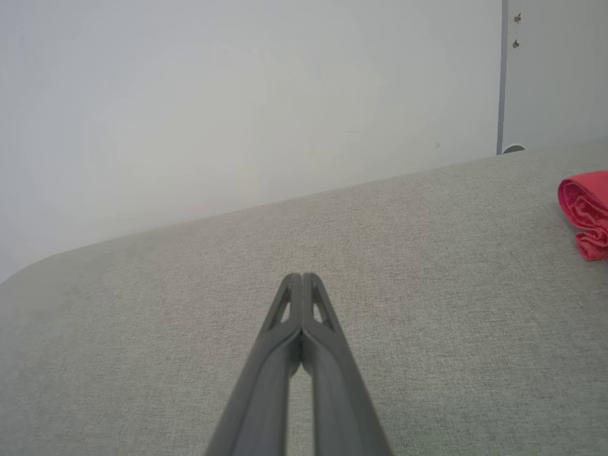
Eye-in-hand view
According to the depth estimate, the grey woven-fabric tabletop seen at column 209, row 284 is 12.1 inches from the camera.
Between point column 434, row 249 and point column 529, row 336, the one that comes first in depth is point column 529, row 336.
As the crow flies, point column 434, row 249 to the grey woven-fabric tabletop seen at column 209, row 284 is 8.3 inches.
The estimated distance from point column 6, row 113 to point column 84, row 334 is 24.0 inches.
